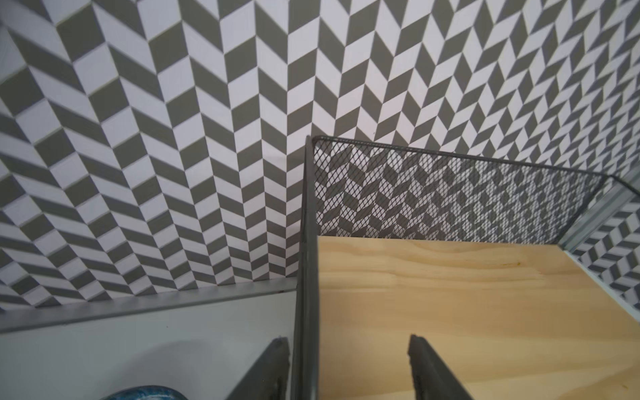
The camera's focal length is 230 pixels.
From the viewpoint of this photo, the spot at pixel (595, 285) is 20 centimetres away.
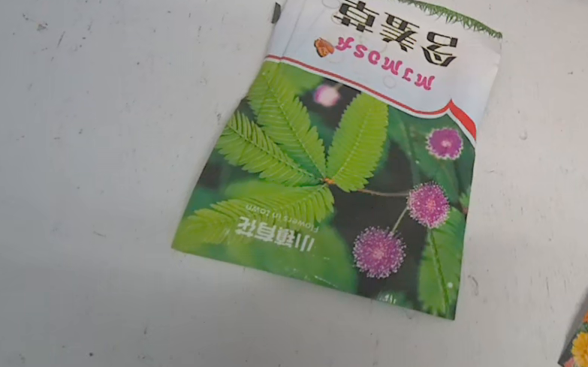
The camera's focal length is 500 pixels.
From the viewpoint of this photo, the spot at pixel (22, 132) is 22 centimetres away.
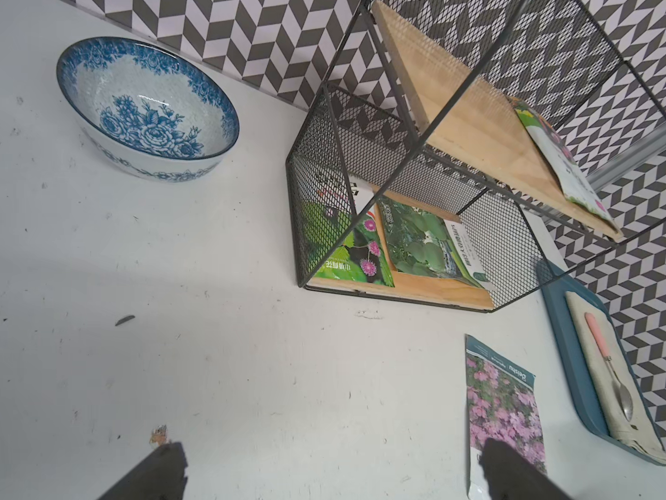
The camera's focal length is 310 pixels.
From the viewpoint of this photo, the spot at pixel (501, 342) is 44 centimetres away.
